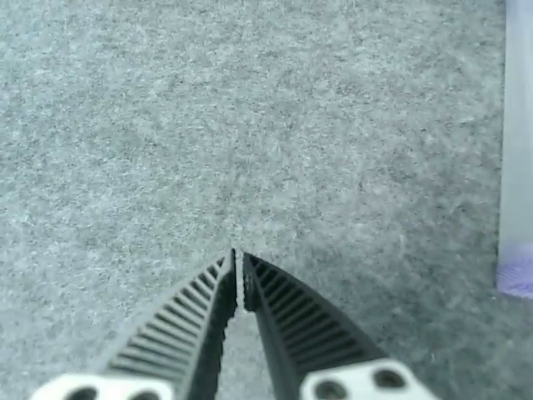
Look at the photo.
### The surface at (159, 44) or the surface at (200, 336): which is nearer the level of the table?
The surface at (159, 44)

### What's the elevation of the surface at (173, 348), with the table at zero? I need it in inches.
3.6 inches

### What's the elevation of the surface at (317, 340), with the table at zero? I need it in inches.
3.4 inches

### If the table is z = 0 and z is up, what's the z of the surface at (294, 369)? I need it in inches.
3.7 inches

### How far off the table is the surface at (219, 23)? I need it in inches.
0.0 inches

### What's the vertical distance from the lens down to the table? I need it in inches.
7.0 inches

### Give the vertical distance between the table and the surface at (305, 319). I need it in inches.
3.2 inches

